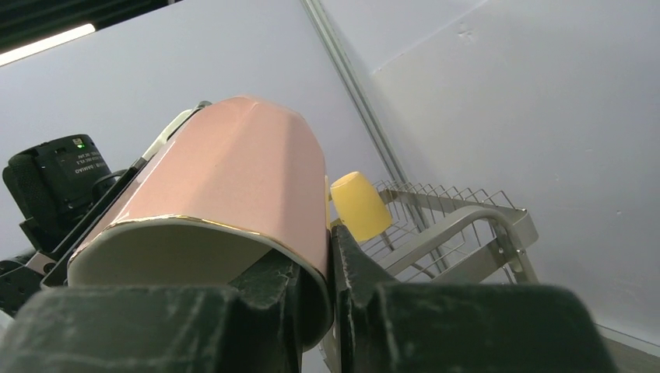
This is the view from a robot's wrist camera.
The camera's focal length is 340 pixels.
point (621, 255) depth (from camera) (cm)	50.6
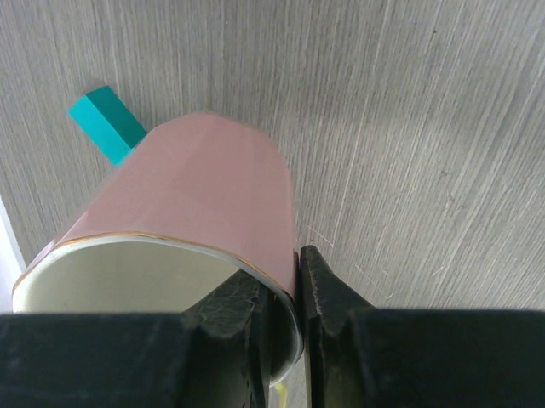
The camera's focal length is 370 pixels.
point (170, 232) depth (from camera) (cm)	9.2
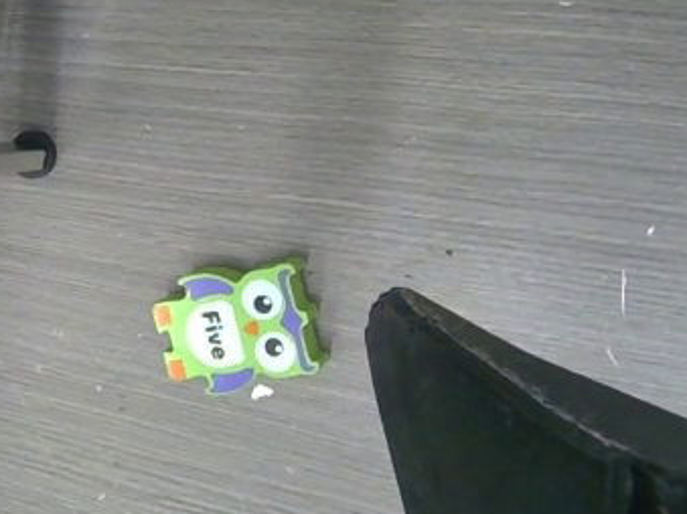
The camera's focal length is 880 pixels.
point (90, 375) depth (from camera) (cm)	42.4
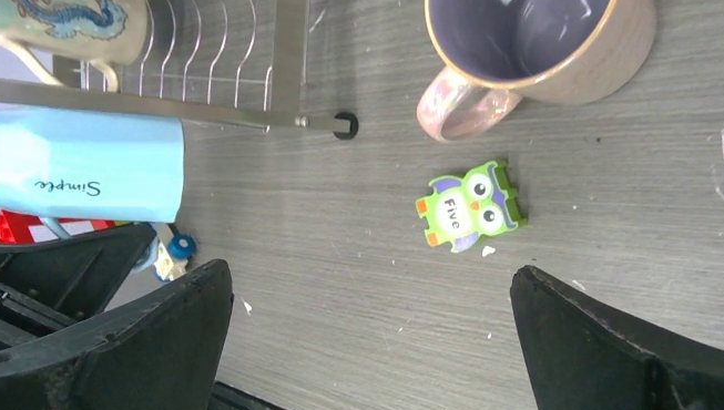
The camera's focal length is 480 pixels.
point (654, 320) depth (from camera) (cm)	28.0
